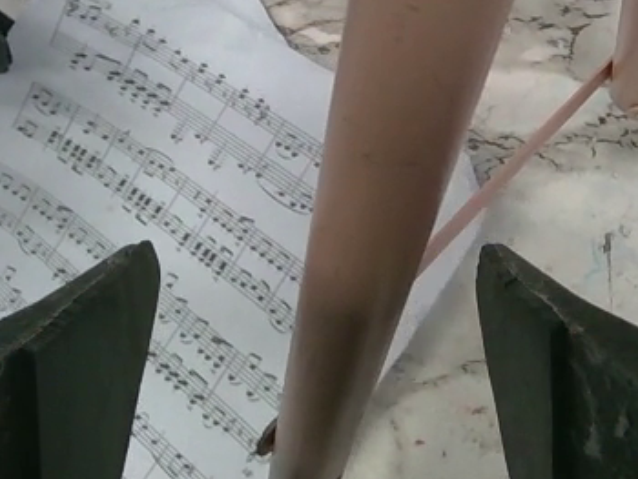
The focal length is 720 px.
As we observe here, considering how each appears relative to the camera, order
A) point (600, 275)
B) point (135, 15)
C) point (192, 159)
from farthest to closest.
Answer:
point (135, 15), point (192, 159), point (600, 275)

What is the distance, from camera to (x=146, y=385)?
0.28m

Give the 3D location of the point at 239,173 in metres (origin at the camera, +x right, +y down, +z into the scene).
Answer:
(-0.031, -0.026, 0.281)

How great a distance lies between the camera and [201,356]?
0.896 feet

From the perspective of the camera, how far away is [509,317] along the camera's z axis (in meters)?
0.12

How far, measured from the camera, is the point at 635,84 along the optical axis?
0.18 m

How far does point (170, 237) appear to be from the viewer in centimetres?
28.8

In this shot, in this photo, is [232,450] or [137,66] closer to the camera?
[232,450]

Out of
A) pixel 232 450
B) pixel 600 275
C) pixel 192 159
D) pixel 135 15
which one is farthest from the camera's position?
pixel 135 15

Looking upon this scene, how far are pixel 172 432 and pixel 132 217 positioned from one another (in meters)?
0.09

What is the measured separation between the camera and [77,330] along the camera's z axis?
109 mm

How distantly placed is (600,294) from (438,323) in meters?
0.06

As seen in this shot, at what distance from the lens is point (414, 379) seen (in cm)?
25.0

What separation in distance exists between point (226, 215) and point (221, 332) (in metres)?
0.04

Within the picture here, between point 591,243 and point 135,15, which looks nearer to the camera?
point 591,243

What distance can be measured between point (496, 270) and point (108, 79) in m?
0.23

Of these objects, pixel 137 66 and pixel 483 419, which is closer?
pixel 483 419

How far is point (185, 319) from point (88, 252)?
0.06 meters

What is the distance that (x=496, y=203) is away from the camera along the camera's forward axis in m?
0.25

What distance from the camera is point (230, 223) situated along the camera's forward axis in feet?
0.91

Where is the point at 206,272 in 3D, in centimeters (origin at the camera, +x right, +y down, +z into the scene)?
(-4.3, 1.2, 27.8)

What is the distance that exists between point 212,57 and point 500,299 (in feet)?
0.67

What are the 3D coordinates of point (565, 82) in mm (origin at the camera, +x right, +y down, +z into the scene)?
(88, -55, 247)
